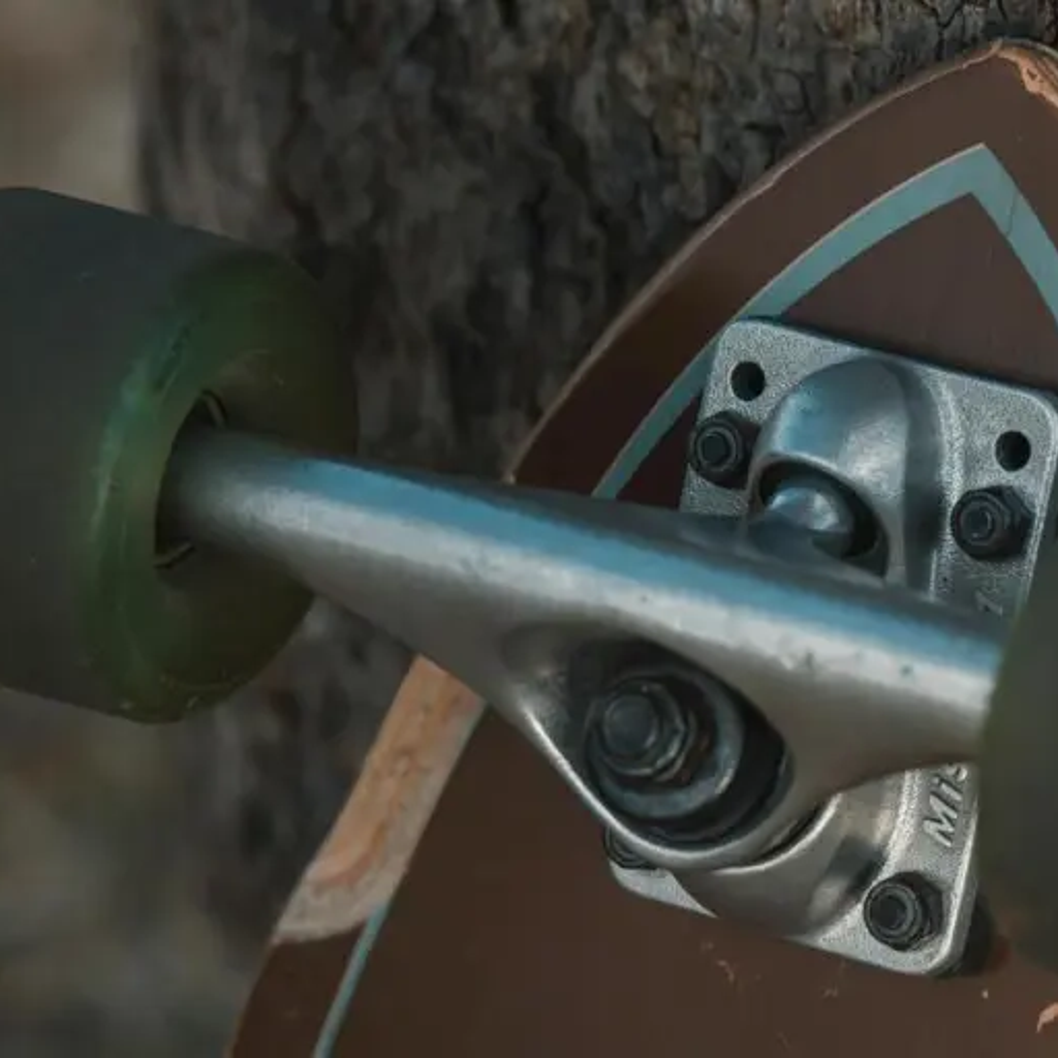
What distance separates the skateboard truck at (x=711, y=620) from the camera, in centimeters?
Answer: Estimated at 41.2 centimeters.
